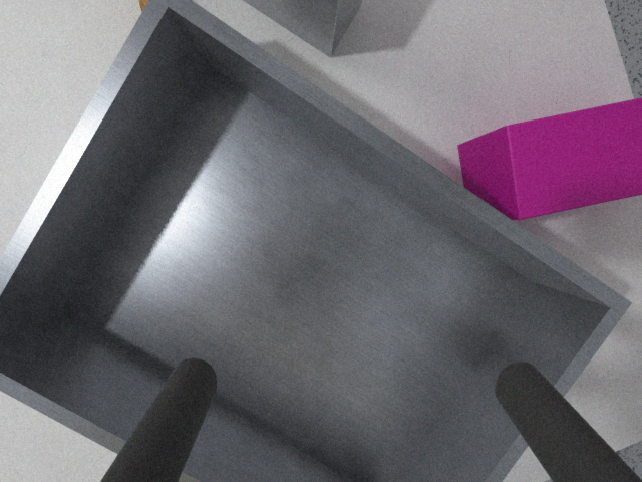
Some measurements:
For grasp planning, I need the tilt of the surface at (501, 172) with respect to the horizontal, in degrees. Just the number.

90

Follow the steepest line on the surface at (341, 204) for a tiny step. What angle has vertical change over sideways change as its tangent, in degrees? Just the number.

0

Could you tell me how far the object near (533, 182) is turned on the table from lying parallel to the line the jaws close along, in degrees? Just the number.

12

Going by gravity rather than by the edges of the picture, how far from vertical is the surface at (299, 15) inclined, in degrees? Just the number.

0

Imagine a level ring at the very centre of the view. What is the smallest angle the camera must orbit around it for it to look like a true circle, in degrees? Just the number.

6

